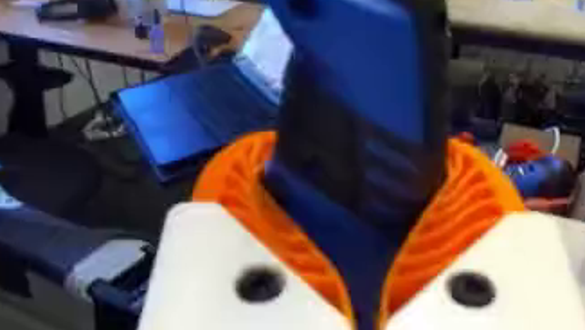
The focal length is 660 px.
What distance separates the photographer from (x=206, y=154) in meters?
1.044

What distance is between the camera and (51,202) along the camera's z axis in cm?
169.7

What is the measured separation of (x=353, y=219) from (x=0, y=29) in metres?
1.940

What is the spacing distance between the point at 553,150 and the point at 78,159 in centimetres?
129.1

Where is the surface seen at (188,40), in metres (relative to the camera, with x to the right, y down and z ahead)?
(-0.277, -0.333, 1.759)

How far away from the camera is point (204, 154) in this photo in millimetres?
1040

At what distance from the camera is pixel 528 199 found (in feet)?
3.366

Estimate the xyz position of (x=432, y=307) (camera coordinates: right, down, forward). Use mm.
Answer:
(24, 24, 113)

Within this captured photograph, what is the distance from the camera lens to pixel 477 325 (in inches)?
4.30

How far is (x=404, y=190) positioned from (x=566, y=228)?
2.508ft

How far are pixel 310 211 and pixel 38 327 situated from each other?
1.271ft

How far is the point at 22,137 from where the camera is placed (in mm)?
1999

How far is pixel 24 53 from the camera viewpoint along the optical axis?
76.85 inches

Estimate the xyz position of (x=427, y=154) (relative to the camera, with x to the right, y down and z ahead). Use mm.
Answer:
(29, -2, 139)

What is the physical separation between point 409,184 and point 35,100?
206.3 centimetres

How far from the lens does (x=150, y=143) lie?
1.063m

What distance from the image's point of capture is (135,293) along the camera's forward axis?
422 millimetres
